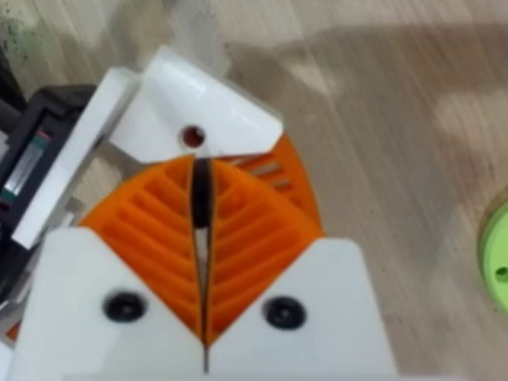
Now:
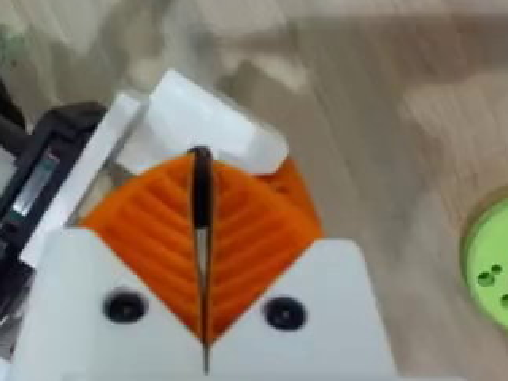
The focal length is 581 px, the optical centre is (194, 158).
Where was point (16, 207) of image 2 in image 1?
[8, 186]
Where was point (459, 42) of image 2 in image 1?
[474, 28]
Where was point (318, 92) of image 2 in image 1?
[328, 84]
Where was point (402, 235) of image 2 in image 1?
[416, 229]
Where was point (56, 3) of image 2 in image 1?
out of view
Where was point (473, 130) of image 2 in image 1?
[490, 120]
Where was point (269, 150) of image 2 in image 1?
[264, 129]
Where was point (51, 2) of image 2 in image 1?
out of view
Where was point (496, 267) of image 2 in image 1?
out of view
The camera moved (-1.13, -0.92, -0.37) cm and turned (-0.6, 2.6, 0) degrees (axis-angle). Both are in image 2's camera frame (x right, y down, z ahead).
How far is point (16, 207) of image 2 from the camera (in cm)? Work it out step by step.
In image 1: (8, 186)
Lens distortion: small
Without the rotation = (8, 186) rotated by (0.6, -2.6, 0) degrees = (-21, 180)
Disparity in x = -21 − 16 = -37 px
Pixels from centre = -21 − 194 = -215 px
Depth = (focal length × move right − pixels from centre × move ahead) / disparity = (581 × (-1.13) − (-215) × (-0.37)) / (-37) = (-656.53 − 79.55) / (-37) = -736.08 / (-37) = 19.9 cm
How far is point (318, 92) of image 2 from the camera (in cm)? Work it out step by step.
In image 1: (328, 84)
Lens distortion: small
Without the rotation = (328, 84) rotated by (0.6, -2.6, 0) degrees = (301, 79)
Disparity in x = 301 − 318 = -17 px
Pixels from centre = 301 − 194 = 107 px
Depth = (focal length × move right − pixels from centre × move ahead) / disparity = (581 × (-1.13) − 107 × (-0.37)) / (-17) = (-656.53 − (-39.59)) / (-17) = -616.94 / (-17) = 36.3 cm
